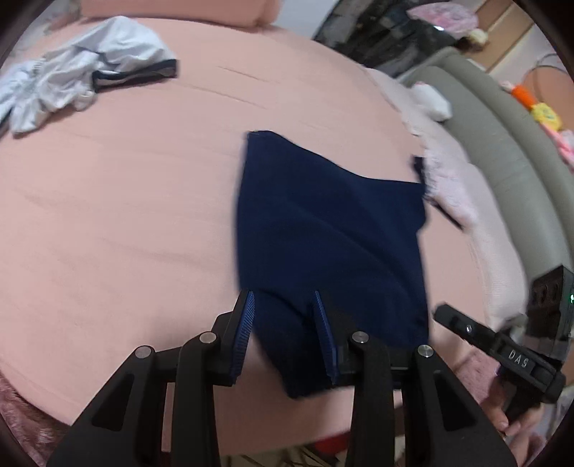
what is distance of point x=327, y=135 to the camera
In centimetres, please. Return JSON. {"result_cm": 32.2}
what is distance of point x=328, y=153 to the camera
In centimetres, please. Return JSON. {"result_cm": 29.7}
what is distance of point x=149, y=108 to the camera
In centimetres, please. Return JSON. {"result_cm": 20.3}
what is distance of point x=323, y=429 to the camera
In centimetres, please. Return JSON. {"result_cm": 13.7}
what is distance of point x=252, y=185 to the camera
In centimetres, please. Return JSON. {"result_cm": 20.7}
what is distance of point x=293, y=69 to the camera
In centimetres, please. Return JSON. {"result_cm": 43.1}
